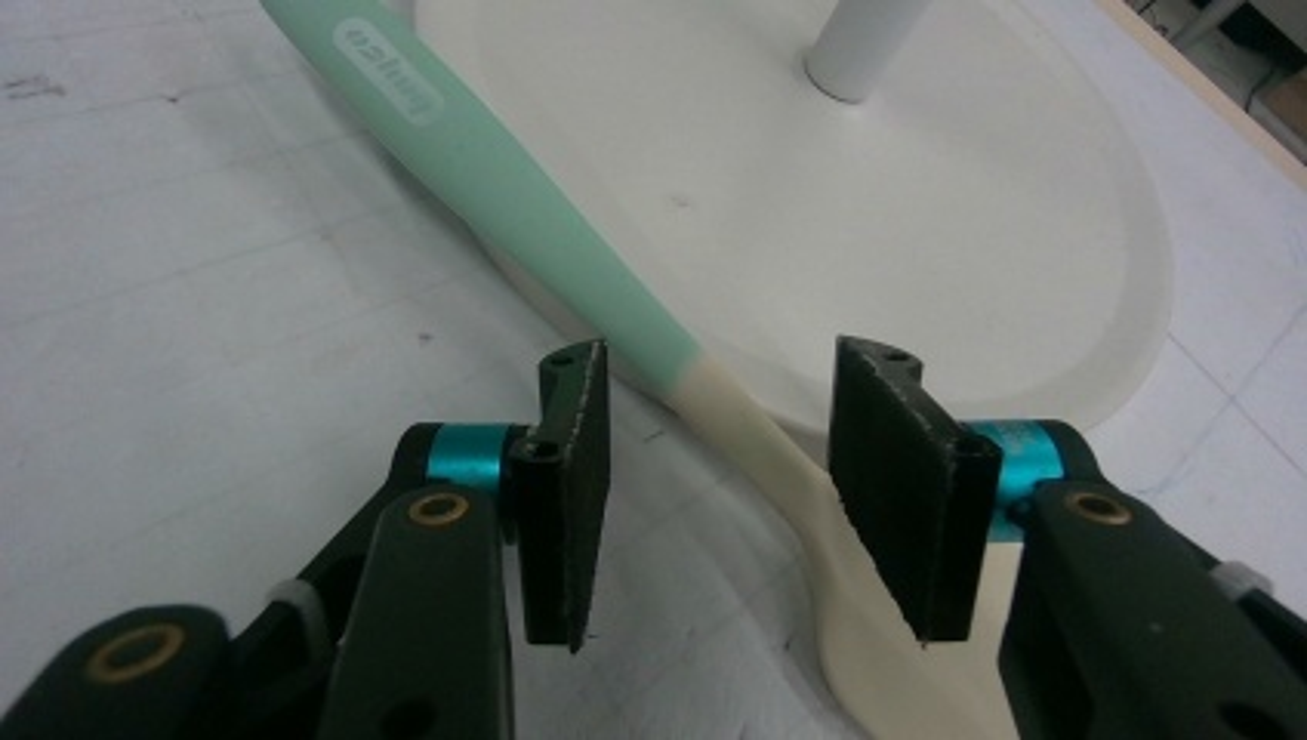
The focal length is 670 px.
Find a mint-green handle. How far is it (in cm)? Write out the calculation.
Location: (430, 118)
Opposite edges: (453, 209), (519, 143)
Size in the image = √((519 - 453)² + (209 - 143)²) = 93 px
Physical size ≈ 1.7 cm
Depth = focal length · physical size / size in the image = 670 · 1.7 / 93 = 12.2 cm
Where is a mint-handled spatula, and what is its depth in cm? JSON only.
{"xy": [920, 692], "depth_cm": 9.7}
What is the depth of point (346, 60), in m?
0.104
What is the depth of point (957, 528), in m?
0.072
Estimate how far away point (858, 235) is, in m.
0.153
